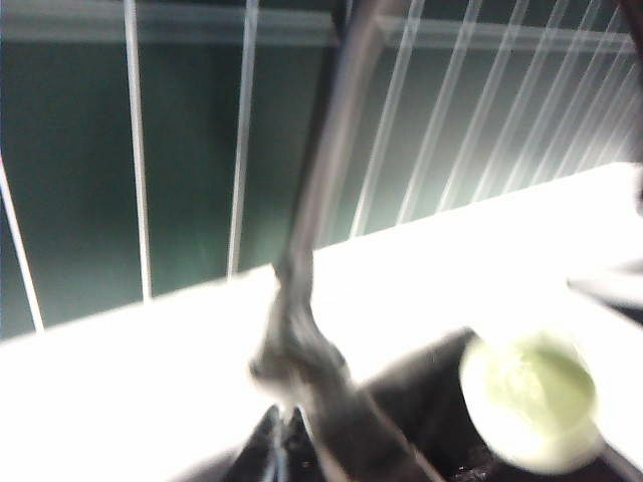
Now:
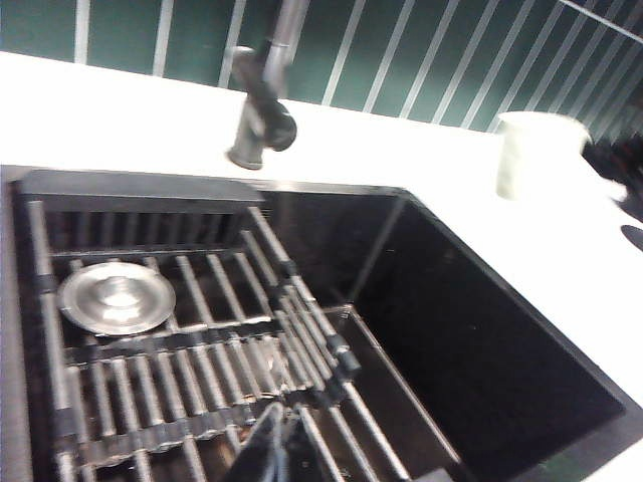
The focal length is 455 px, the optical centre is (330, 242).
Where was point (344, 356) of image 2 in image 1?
out of view
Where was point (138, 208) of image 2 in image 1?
out of view
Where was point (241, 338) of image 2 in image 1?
out of view
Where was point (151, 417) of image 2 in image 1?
out of view
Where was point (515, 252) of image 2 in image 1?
[616, 387]
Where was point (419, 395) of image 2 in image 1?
out of view
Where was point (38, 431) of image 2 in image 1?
out of view
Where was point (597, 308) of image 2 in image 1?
out of view
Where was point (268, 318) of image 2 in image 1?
out of view
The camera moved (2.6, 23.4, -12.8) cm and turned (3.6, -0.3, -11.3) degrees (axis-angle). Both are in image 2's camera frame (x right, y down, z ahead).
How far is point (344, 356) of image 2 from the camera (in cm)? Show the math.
Match in image 1: out of view, so can't triangulate
Estimated depth ~ 35.2 cm
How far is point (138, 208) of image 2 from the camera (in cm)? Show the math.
Match in image 1: out of view, so can't triangulate
Estimated depth ~ 41.6 cm
